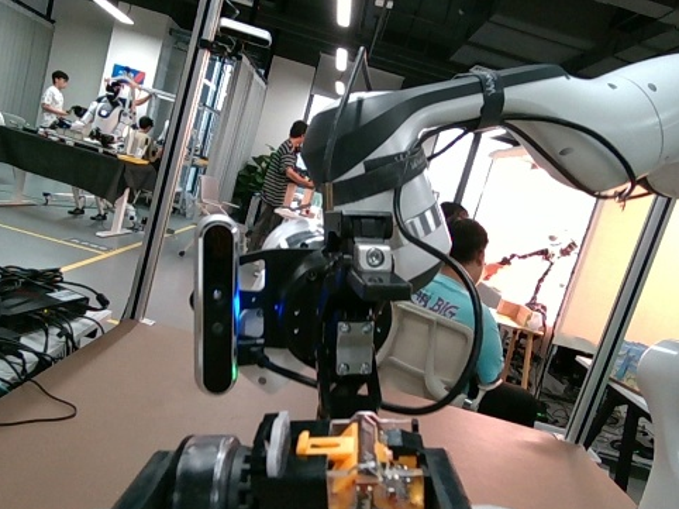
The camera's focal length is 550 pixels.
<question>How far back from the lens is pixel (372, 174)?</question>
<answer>47.8 cm</answer>
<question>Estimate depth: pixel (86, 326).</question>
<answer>125.7 cm</answer>
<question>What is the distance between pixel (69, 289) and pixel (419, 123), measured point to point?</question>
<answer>113.7 cm</answer>
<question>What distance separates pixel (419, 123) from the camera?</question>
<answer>49.8 cm</answer>
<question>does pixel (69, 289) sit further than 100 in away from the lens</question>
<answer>No</answer>
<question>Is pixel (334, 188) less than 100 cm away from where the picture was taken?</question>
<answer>Yes</answer>
